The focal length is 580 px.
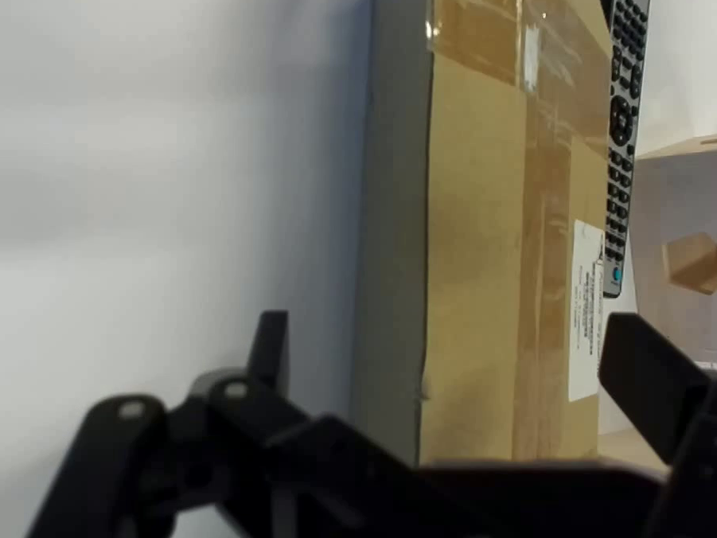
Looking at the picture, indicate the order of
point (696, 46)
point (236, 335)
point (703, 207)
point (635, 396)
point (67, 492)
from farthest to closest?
point (696, 46), point (703, 207), point (236, 335), point (635, 396), point (67, 492)

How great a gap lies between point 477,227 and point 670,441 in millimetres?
80

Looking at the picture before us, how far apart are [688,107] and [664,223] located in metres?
0.151

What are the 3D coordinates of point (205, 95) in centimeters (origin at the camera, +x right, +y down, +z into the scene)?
(-5.3, -6.0, 20.1)

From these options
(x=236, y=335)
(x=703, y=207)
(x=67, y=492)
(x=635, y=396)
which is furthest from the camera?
(x=703, y=207)

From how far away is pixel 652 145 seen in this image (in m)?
0.446

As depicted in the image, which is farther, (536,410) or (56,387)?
(536,410)

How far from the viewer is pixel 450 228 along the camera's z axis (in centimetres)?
17.6

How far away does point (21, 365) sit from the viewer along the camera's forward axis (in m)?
0.163

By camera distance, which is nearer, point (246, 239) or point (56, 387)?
point (56, 387)

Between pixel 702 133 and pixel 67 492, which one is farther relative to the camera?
pixel 702 133

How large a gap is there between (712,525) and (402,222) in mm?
120

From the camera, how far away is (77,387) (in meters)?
0.173

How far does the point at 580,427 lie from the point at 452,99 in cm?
15.8

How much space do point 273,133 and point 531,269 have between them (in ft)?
0.352

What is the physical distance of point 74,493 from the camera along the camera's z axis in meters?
0.085

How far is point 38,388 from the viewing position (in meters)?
0.166

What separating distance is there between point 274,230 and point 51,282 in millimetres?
80

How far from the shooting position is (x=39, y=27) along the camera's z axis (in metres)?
0.166

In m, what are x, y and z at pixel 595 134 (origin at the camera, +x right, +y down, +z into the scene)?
(0.109, -0.062, 0.274)

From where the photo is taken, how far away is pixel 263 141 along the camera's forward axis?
0.216 meters

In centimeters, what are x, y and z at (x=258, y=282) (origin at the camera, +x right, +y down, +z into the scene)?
(-3.7, 0.5, 21.5)

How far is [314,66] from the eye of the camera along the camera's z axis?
0.232 meters
